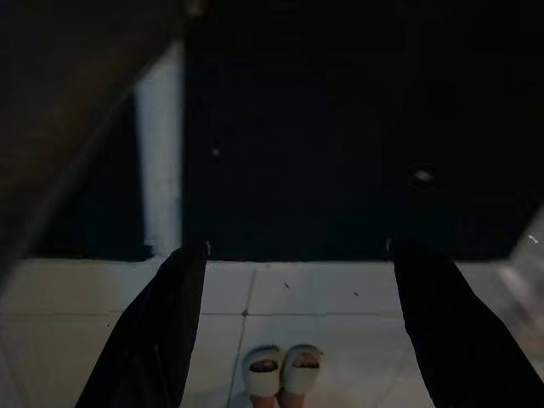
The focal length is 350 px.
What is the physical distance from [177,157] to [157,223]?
0.160 m

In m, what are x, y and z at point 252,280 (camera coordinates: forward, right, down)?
(0.855, -0.053, 0.201)

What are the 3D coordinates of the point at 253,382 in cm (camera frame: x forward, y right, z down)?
(99.6, -5.7, 53.4)

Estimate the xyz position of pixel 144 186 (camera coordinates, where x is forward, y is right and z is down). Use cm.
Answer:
(65.1, -24.3, -2.3)

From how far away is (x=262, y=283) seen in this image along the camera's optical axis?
0.866 meters

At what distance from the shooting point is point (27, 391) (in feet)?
3.031

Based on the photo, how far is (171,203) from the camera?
27.00 inches

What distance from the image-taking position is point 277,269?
85.2 centimetres

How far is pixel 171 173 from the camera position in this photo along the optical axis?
0.649 meters

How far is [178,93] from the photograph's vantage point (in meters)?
0.568

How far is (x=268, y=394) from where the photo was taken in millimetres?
1024

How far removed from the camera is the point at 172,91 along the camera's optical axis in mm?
563

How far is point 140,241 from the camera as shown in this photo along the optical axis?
2.383ft
